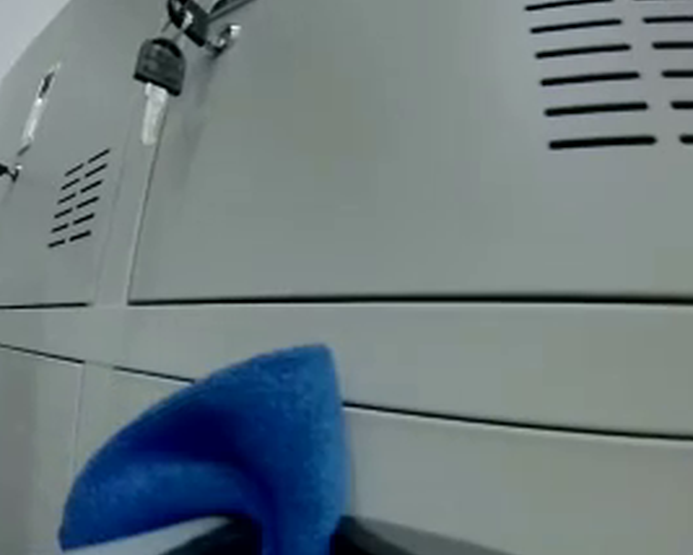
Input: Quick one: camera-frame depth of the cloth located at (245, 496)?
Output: 9.8 centimetres
